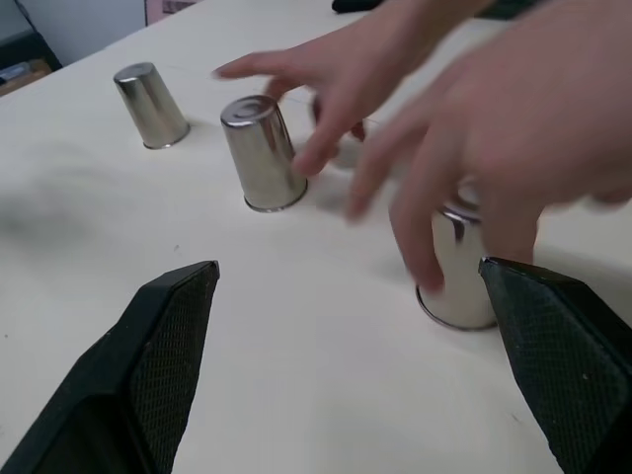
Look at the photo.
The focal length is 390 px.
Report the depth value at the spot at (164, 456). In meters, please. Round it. About 0.07 meters from the camera.
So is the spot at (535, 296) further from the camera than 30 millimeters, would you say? yes
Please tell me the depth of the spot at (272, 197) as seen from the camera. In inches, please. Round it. Maybe 13 inches.
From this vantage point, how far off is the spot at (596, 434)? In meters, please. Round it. Maybe 0.06 meters.
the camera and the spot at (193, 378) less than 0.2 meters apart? yes
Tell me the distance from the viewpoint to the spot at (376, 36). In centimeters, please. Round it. Approximately 22 centimeters.
